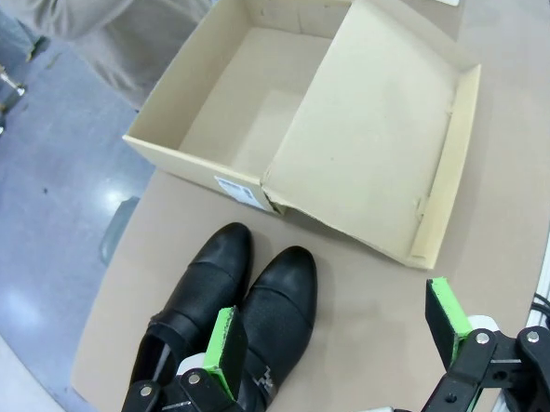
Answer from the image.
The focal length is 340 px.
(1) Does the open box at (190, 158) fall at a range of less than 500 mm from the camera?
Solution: Yes
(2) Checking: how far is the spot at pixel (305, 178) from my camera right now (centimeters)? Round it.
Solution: 36
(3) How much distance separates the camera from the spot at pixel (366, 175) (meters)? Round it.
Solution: 0.39
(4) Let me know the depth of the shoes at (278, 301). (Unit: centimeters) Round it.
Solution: 38
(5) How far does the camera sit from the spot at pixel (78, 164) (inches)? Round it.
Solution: 72
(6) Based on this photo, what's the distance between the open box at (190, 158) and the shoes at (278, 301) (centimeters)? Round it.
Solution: 19
